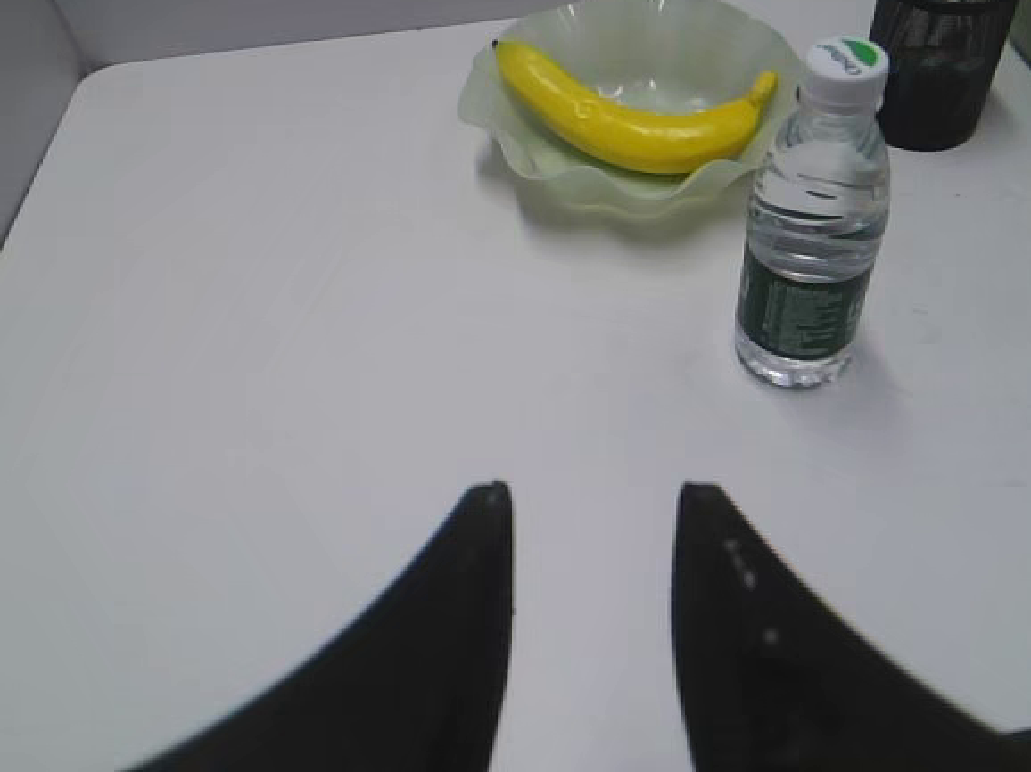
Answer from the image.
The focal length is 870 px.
Which way in the image, up or down, should the robot move the bottle to put it at the pen holder @ (940, 45)?
up
Would a finger opening of 1 in be wide enough for the bottle?
no
Toward which side of the image, left or right, must the bottle move to be horizontally centred?
left
